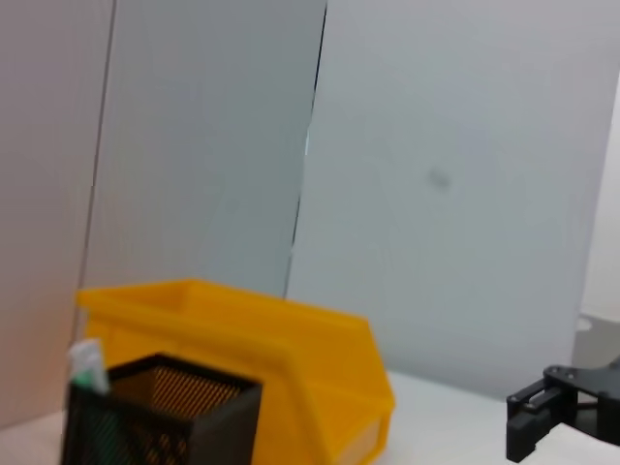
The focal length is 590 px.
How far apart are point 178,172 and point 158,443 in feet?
1.27

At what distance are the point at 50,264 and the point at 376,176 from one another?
0.49m

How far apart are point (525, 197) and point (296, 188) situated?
1.040 feet

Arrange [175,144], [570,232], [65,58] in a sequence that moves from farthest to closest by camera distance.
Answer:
[570,232] → [175,144] → [65,58]

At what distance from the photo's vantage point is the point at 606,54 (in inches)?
29.55

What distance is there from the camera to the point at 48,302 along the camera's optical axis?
1.604 ft

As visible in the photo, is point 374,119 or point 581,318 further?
point 581,318

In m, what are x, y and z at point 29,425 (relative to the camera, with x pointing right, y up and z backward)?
(-0.224, -0.156, -0.488)

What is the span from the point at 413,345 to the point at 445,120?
31.8cm

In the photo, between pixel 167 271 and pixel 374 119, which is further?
pixel 374 119

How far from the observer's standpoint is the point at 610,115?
29.73 inches

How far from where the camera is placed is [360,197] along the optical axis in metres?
0.86

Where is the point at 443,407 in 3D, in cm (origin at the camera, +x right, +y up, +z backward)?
(15.9, -19.7, -67.9)

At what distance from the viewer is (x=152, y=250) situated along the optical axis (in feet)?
1.96

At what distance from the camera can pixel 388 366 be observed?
85.0cm

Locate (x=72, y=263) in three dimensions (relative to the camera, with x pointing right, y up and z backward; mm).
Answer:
(-197, -24, -505)

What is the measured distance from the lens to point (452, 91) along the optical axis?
810 mm

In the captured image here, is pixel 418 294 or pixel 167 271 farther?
pixel 418 294

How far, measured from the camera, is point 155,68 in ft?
1.84

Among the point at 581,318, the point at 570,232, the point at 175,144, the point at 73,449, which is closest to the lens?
the point at 73,449

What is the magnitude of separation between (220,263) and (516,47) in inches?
18.82

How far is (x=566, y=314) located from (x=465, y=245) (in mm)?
154

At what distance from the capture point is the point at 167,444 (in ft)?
0.88
